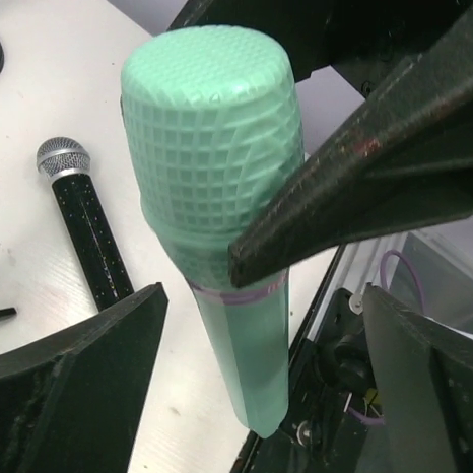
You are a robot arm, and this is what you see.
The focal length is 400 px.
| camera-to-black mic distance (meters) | 0.396 |
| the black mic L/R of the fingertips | left |
